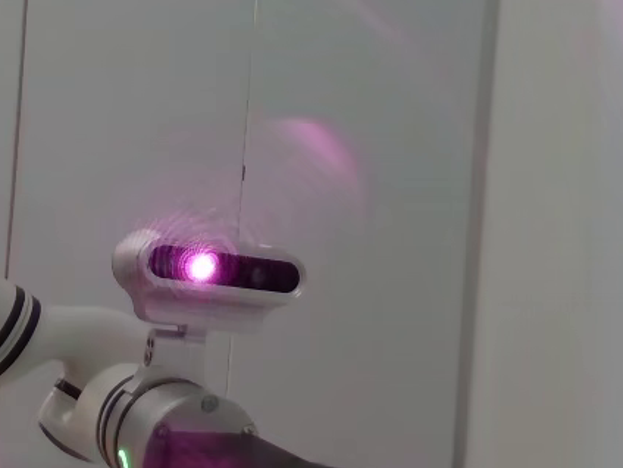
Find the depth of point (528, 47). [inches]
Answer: Roughly 47.8 inches from the viewpoint.
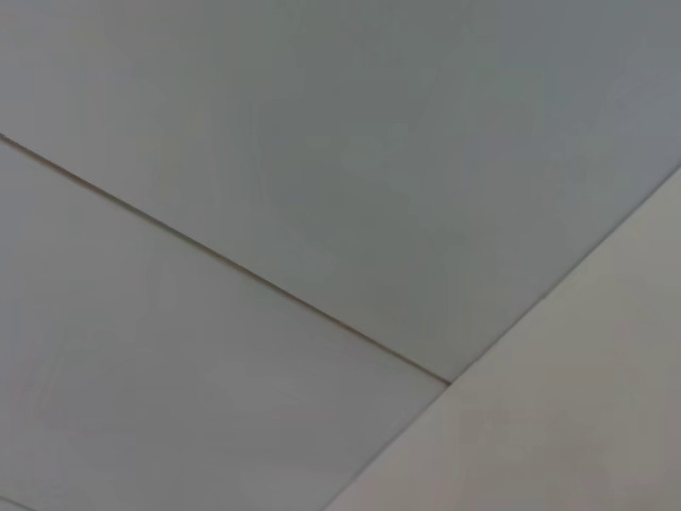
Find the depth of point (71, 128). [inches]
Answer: Roughly 16.0 inches from the viewpoint.
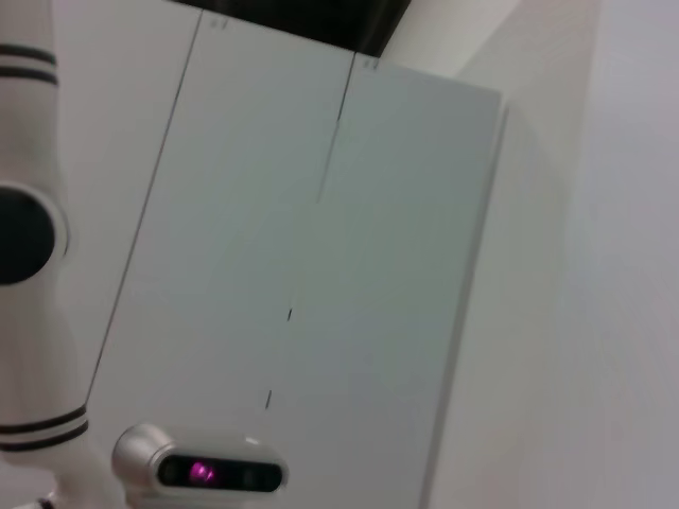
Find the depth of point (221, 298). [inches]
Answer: Roughly 53.5 inches from the viewpoint.
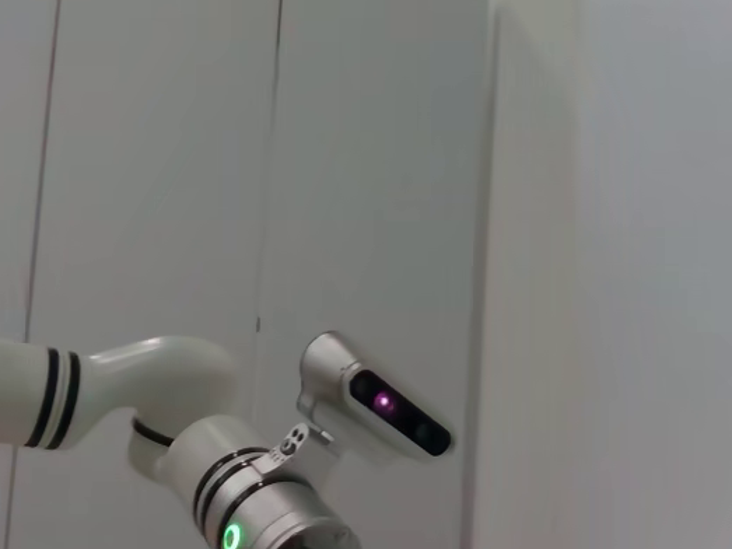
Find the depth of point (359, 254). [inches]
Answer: Roughly 55.8 inches from the viewpoint.
